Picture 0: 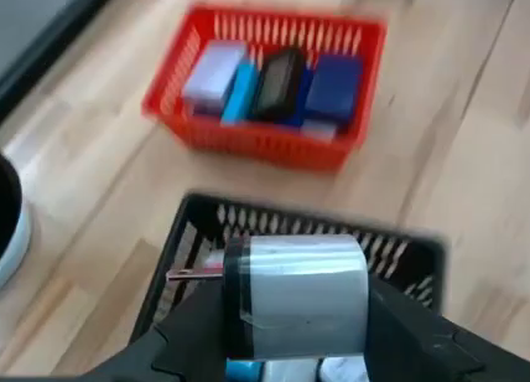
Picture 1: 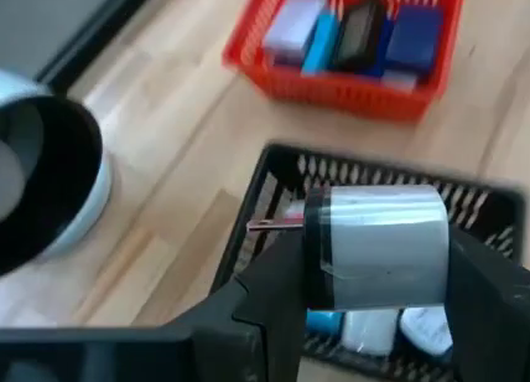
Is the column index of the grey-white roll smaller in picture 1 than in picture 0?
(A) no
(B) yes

(A) no

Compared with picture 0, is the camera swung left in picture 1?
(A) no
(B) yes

(B) yes

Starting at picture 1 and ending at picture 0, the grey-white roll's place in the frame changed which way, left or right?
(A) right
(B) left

(B) left

